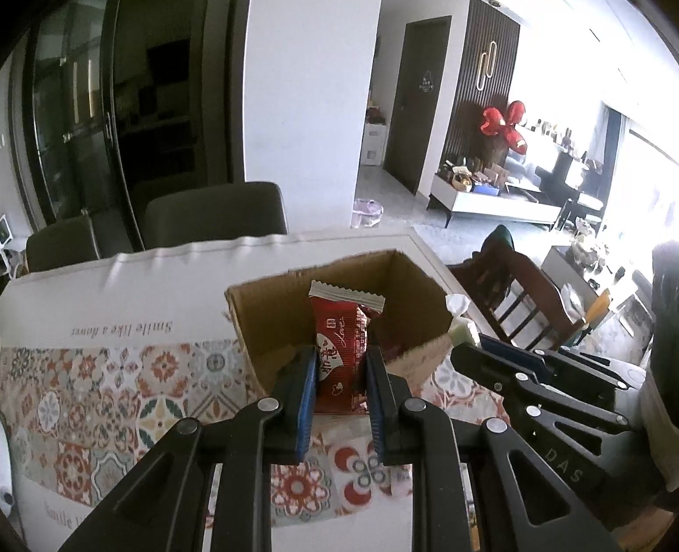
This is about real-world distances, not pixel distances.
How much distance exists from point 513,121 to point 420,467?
297.7cm

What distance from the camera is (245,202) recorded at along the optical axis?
611mm

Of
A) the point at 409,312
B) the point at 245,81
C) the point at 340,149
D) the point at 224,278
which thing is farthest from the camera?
the point at 340,149

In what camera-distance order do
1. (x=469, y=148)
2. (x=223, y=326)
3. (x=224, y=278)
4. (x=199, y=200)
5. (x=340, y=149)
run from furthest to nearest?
(x=469, y=148)
(x=340, y=149)
(x=199, y=200)
(x=224, y=278)
(x=223, y=326)

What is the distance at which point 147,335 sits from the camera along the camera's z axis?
1.234ft

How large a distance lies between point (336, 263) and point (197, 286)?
1.036 ft

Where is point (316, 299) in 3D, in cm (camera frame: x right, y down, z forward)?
(-1.1, 1.1, 12.4)

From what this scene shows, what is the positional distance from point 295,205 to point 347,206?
0.302 metres

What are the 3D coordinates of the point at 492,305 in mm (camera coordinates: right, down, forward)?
(424, 78, 661)

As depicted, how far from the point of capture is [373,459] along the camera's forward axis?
28.0 centimetres

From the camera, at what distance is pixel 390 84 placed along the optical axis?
9.190ft

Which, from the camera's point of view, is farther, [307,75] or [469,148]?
[469,148]

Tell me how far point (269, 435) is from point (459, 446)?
56 millimetres

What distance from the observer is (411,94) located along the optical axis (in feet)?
8.198

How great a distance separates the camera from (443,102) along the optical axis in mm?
2006

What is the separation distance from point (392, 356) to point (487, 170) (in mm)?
2534

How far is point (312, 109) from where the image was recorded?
3.570 ft

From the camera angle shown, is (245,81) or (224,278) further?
(245,81)

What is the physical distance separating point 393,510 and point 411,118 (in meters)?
3.250

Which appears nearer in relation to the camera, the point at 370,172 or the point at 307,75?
the point at 307,75

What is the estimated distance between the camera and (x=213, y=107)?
1.060m

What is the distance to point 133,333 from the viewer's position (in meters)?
0.371

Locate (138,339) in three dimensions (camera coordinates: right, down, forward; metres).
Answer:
(-0.351, 0.107, 0.365)
